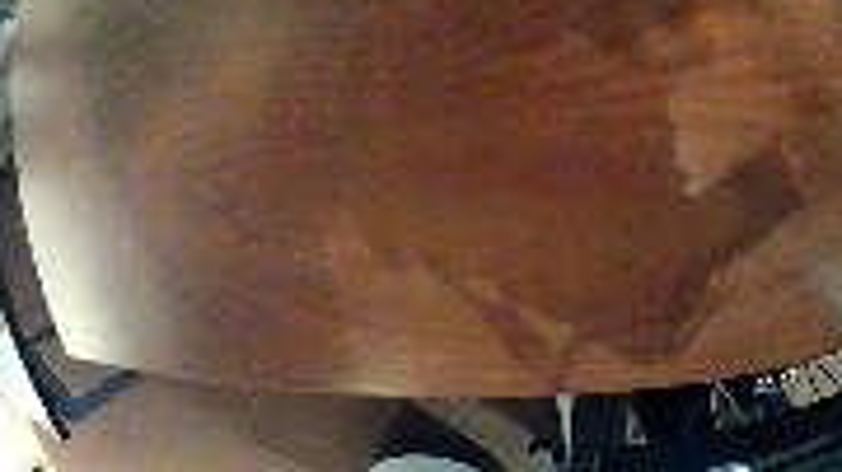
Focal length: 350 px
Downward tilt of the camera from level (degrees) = 73
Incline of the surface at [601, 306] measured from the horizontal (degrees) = 0
